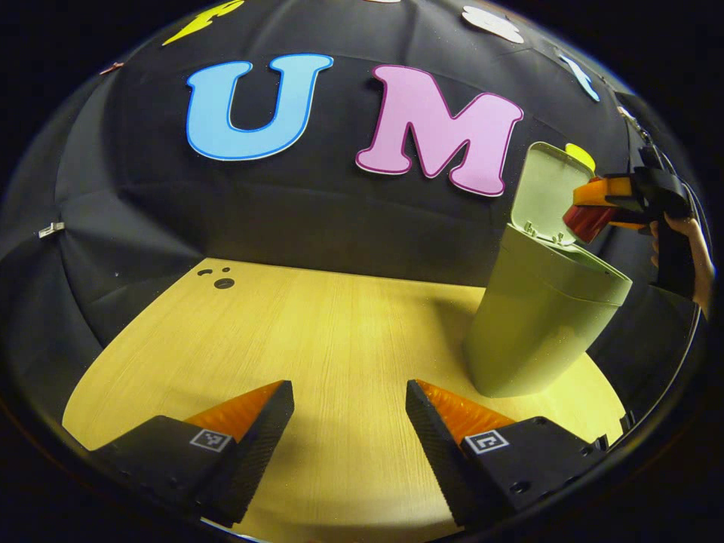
- How far off is the surface at 339,434 from whoever took this picture (meters)? Return JSON.
- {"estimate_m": 0.253}
- How far off is the surface at 230,280 from whoever took this picture (meters)? Return JSON.
- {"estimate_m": 0.564}
- How far off is the surface at 470,282 from whoever took this picture (meters)? Return JSON.
- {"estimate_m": 0.658}
- How far off is the surface at 228,167 from whoever took this picture (meters)? Return JSON.
- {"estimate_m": 0.441}
- How far off is the surface at 400,200 from whoever took this picture (meters)? Return JSON.
- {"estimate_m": 0.515}
